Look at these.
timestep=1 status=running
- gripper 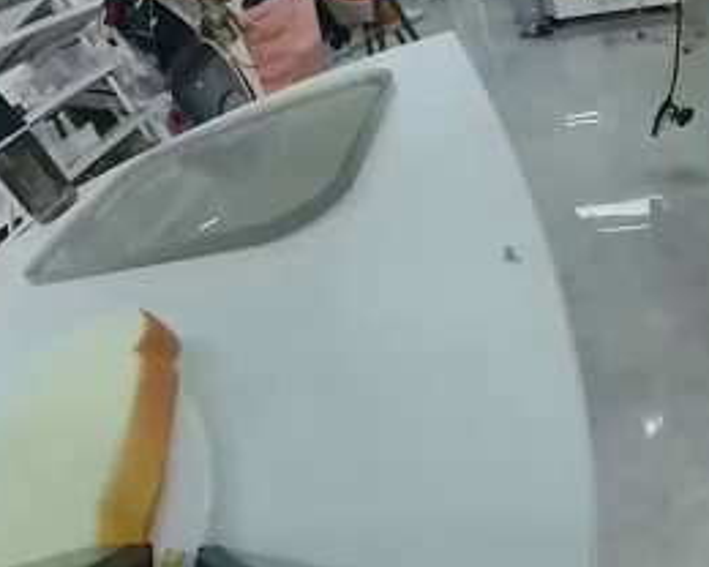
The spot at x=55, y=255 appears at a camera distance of 34.0 cm.
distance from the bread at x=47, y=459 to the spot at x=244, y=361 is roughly 8.5 cm
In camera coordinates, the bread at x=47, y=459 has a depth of 9.6 cm.
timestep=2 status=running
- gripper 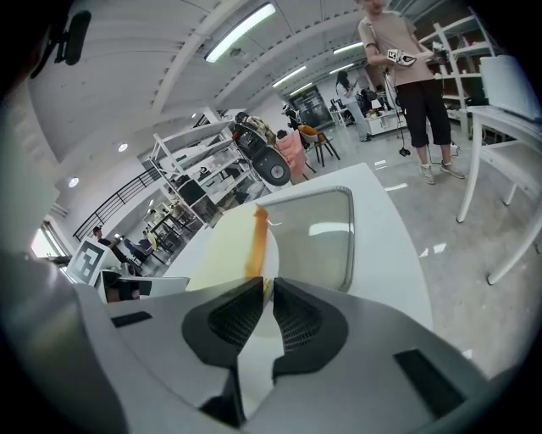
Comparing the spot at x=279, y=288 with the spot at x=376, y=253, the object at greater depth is the spot at x=376, y=253.
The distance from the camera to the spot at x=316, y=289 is 8.2 cm.
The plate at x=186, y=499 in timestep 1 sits 10.7 cm from the camera.
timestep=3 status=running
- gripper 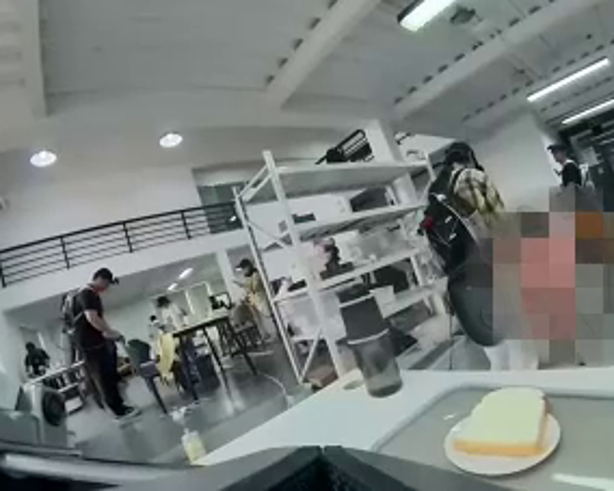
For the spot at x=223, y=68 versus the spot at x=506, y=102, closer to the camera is the spot at x=223, y=68.
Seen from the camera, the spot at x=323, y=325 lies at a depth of 212.5 cm.
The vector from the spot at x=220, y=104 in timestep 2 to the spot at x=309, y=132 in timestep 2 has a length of 307.1 cm.
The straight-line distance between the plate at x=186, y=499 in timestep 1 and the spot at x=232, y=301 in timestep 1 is 10.6 cm.
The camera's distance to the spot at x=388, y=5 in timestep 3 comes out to 228.6 cm.
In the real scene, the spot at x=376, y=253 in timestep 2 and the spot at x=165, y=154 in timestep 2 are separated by 273.4 cm, point to point.
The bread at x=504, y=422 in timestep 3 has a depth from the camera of 34.3 cm.
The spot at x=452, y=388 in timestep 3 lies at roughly 55.1 cm from the camera.
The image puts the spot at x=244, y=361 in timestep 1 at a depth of 16.1 cm.
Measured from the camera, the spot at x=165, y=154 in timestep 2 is 172.4 cm away.
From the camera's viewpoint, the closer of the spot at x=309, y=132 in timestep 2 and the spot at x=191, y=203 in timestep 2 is the spot at x=191, y=203 in timestep 2.
